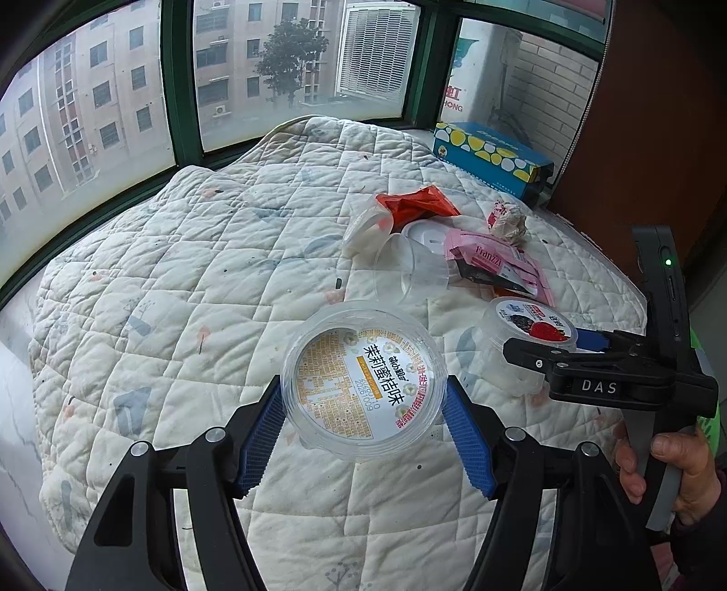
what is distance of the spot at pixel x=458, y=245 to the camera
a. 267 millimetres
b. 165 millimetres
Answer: a
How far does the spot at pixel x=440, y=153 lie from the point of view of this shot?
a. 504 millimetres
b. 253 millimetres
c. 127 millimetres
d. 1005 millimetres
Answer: a
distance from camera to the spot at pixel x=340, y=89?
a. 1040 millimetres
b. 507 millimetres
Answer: b
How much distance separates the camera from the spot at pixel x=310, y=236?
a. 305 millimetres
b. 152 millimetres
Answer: a
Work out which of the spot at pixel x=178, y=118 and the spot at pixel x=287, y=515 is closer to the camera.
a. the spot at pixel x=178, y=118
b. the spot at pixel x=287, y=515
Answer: b
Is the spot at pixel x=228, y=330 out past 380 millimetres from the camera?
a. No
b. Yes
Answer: a
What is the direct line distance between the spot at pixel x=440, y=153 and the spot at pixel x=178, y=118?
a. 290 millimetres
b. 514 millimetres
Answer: b
